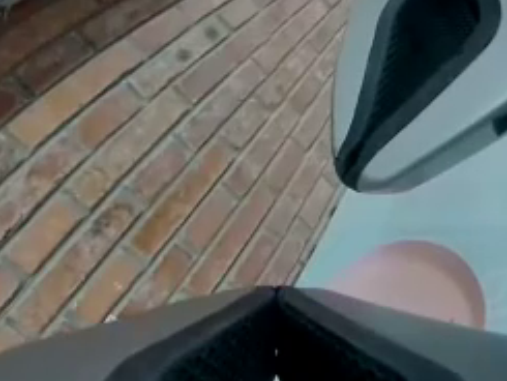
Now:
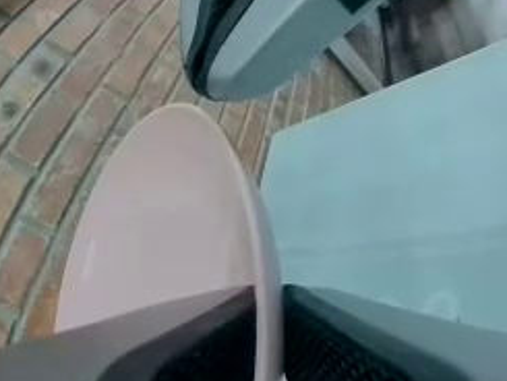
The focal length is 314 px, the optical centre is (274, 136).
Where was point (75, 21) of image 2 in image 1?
[239, 5]
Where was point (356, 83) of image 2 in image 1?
hidden
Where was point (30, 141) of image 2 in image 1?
[192, 82]
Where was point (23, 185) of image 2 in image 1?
[181, 112]
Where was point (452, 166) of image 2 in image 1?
out of view
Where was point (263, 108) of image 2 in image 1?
hidden
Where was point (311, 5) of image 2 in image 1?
moved
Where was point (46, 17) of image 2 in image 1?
out of view
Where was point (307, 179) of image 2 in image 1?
hidden
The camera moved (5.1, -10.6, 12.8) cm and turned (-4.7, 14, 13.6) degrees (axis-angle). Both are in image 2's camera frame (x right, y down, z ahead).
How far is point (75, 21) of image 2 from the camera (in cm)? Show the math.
Same point in image 1: (239, 5)
Lens distortion: too large to triangulate
Depth ≈ 54.0 cm
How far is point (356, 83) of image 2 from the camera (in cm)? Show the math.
Same point in image 1: hidden, so can't triangulate
Depth ≈ 142.8 cm
